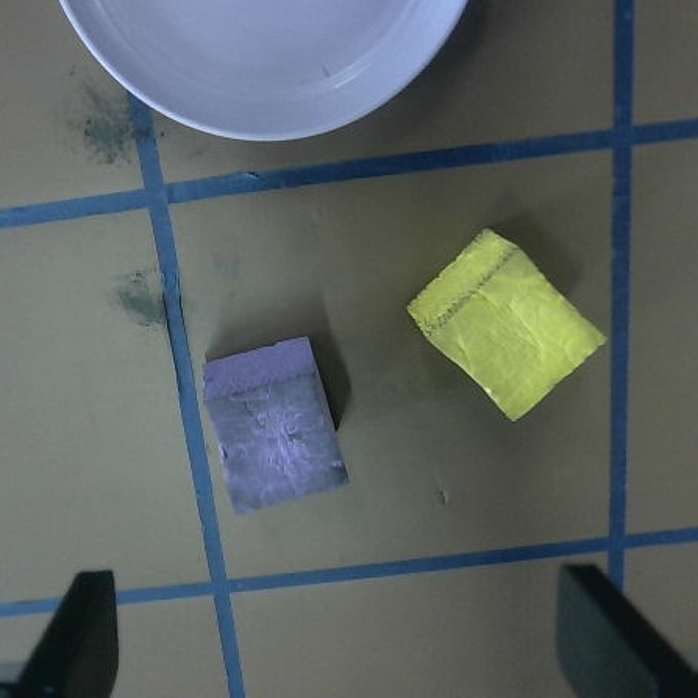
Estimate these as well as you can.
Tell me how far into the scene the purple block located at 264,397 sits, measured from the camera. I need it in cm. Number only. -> 34.2
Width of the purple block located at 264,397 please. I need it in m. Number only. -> 0.054
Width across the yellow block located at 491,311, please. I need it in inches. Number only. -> 2.1
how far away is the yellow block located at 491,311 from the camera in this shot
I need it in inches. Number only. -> 13.0
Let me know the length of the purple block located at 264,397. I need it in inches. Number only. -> 3.1
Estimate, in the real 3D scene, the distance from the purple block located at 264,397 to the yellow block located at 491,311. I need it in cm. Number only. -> 11.2
